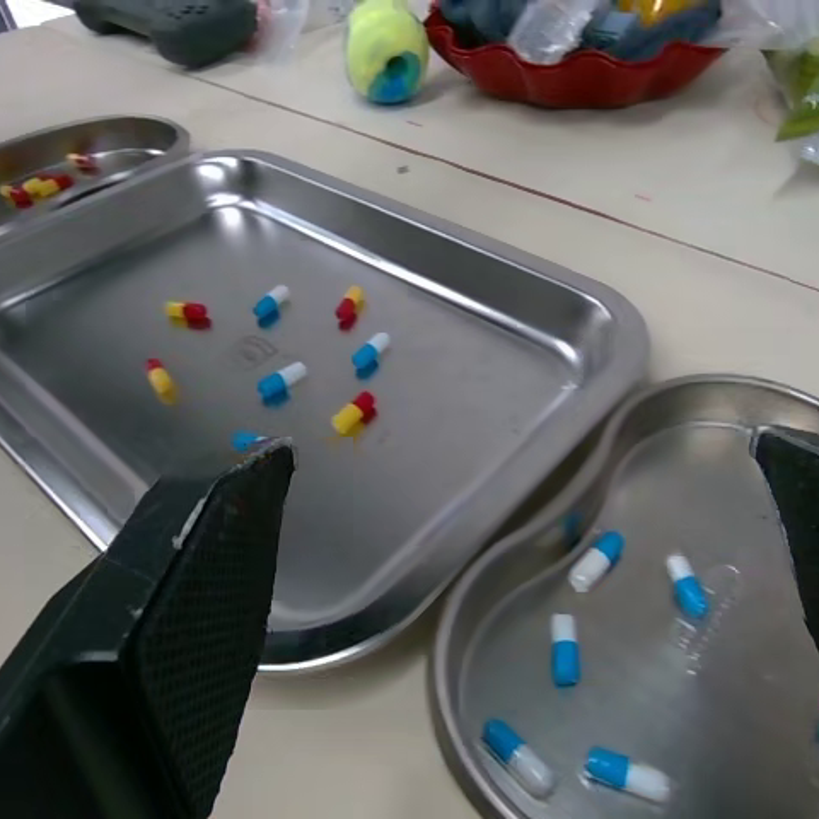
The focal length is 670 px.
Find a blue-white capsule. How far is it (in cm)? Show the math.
Location: (562, 623)
Opposite edges: (565, 615), (565, 686)
Apparent size = 686 - 615 = 71 px
Actual size ≈ 2.0 cm
Distance = focal length * actual size / apparent size = 670 * 2.0 / 71 = 18.9 cm
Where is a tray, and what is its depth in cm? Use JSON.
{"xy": [514, 354], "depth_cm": 29.1}
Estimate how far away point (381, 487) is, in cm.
24.2
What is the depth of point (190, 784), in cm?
6.5
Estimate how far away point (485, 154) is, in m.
0.430
